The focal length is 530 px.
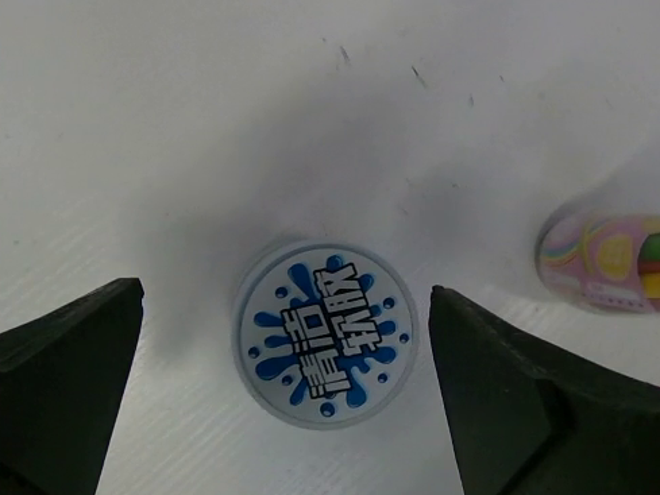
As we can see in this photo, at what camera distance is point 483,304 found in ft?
0.863

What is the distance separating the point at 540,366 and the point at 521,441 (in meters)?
0.013

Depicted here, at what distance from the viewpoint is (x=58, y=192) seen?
22.6 cm

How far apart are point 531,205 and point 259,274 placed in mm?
156

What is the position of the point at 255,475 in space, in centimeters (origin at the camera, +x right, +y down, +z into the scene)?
(-3.4, 10.5, 24.3)

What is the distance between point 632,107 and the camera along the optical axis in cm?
27.7

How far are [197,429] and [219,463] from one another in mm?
19

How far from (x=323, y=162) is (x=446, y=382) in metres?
0.140

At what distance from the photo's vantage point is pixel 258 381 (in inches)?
6.83

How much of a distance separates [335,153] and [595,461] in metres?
0.198

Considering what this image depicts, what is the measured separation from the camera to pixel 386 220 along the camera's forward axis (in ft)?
0.832

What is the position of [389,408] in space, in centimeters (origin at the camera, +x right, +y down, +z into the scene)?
(2.8, 7.6, 25.5)

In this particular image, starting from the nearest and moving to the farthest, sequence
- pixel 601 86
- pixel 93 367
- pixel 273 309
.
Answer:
pixel 93 367 < pixel 273 309 < pixel 601 86

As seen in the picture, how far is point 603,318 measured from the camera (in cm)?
27.5

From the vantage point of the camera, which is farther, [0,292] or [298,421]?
[0,292]

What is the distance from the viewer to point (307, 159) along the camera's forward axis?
0.246 meters

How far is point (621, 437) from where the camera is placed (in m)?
0.060

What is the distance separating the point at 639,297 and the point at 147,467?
0.216m

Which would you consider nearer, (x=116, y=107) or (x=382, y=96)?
(x=116, y=107)

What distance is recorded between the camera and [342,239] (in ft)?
0.818

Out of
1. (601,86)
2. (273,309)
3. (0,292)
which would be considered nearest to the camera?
(273,309)

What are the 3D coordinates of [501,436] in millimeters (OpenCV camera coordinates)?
(31, 34, 96)

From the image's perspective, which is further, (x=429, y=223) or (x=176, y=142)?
(x=429, y=223)
